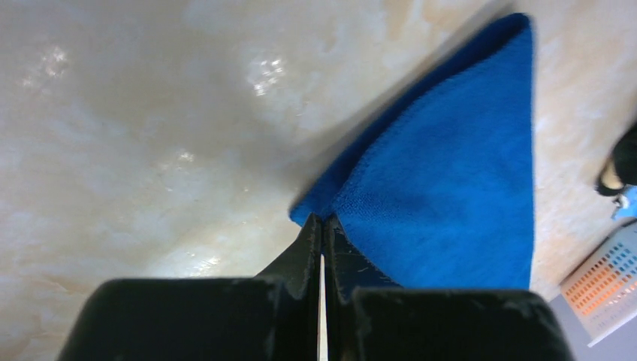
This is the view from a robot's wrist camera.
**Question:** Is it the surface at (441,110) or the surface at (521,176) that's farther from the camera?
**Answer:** That would be the surface at (521,176).

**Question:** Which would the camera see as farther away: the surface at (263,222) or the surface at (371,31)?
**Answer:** The surface at (263,222) is further away.

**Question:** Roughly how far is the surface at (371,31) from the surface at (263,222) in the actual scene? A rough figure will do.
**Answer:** My estimate is 103mm.

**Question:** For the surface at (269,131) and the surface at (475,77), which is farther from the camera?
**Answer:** The surface at (475,77) is the farther one.

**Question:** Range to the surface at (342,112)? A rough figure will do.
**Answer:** 145mm or so.

